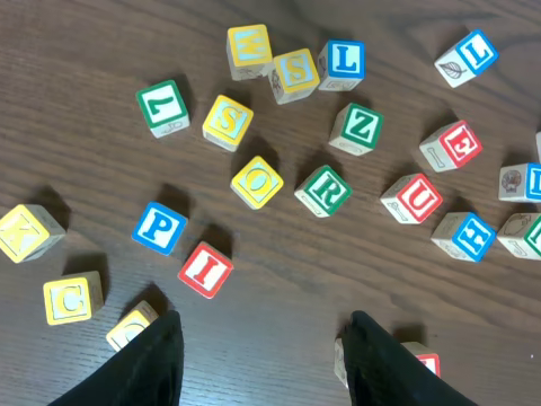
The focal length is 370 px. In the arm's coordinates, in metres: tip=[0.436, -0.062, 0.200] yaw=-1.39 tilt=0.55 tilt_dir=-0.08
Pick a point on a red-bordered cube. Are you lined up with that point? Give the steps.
Red-bordered cube: pixel (206, 270)
Where the gripper would land: (222, 266)
Gap right in the image ~ -0.012 m
Gap up in the image ~ -0.003 m
Image right, in the arm's axes = (cos(yaw), sin(yaw)) = (cos(-1.39), sin(-1.39)) = (0.180, -0.984)
Image up, in the arm's axes = (-sin(yaw), cos(yaw)) = (0.984, 0.180)
Move = gap right * image right + gap up * image up = -0.012 * (0.180, -0.984) + (-0.003) * (0.984, 0.180) = (-0.005, 0.011) m
New position = tip + move = (0.436, -0.062) + (-0.005, 0.011) = (0.431, -0.051) m
Distance to move = sqrt((-0.005)**2 + 0.011**2) = 0.012 m
Lined up (within 0.02 m)? 0.012 < 0.02, so yes
